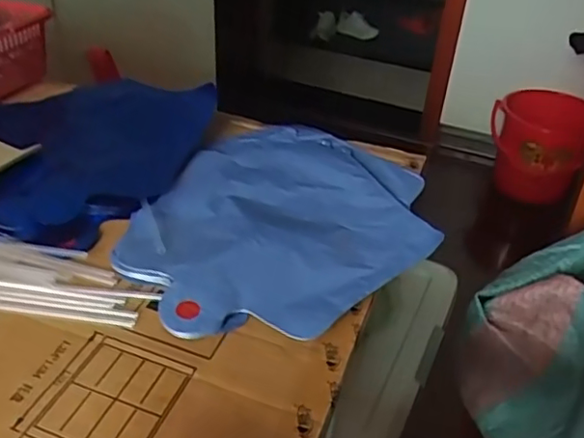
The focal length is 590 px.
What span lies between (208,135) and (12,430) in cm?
33.5

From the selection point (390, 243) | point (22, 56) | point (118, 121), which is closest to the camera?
point (390, 243)

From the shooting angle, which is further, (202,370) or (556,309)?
(556,309)

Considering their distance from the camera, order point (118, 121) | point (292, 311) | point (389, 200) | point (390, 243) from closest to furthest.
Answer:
1. point (292, 311)
2. point (390, 243)
3. point (389, 200)
4. point (118, 121)

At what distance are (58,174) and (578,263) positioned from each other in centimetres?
55.8

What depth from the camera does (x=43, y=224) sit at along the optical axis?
1.510ft

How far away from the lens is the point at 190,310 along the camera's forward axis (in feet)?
1.26

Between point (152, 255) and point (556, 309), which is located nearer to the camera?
point (152, 255)

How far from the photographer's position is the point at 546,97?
2.06 m

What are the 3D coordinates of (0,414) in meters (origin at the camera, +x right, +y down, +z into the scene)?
(-0.162, 0.109, 0.333)

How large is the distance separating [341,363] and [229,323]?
0.08 meters

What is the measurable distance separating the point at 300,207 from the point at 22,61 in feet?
1.26

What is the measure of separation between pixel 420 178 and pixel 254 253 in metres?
0.20

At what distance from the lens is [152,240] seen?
443 millimetres

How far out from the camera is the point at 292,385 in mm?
361

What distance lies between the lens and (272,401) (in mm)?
351

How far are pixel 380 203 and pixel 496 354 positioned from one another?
233 millimetres

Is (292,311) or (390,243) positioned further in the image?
(390,243)

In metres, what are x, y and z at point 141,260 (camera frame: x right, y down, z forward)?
(-0.107, 0.030, 0.423)

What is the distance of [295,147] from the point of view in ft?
1.95

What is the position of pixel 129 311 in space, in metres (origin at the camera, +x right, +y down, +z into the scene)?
(-0.109, 0.062, 0.399)

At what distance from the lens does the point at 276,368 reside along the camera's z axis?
0.37 metres

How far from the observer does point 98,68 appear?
3.191 ft
